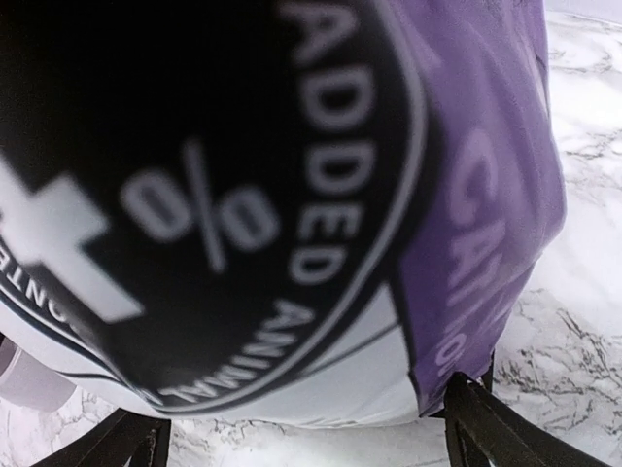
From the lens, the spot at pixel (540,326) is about 5 inches away.
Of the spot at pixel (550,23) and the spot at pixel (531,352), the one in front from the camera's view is the spot at pixel (531,352).
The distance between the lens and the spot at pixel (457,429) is 3 inches.
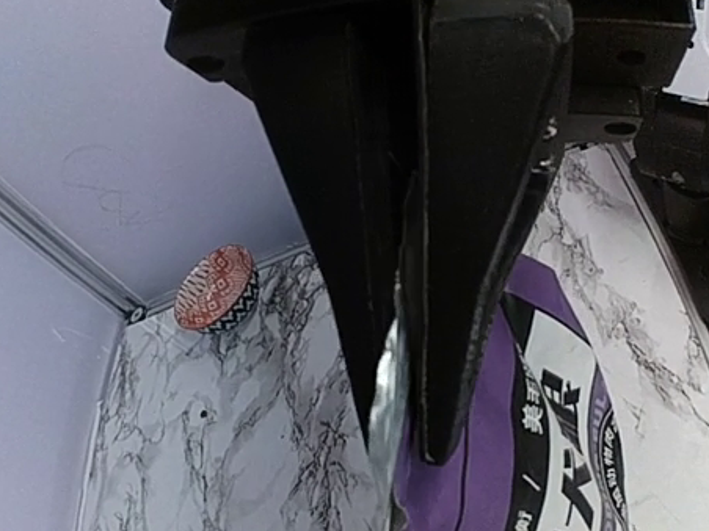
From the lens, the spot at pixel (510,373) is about 5 inches away.
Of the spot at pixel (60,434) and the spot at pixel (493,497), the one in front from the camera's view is the spot at pixel (493,497).
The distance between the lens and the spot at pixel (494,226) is 3 inches.
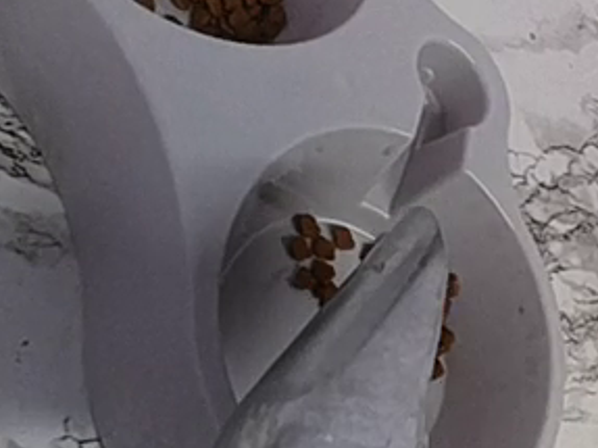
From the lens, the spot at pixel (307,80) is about 8 inches away.
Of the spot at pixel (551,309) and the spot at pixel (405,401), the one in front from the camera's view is the spot at pixel (405,401).
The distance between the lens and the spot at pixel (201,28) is 10 inches.
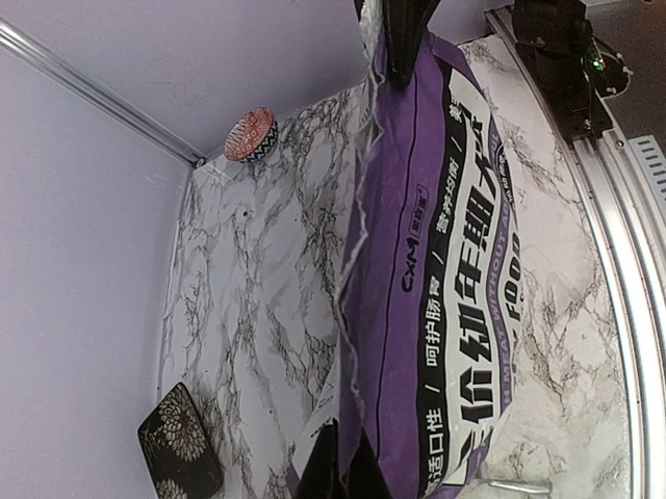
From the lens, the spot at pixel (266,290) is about 20 inches away.
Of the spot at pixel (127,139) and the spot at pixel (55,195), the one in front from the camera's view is the spot at pixel (55,195).
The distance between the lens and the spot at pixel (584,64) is 13 inches.
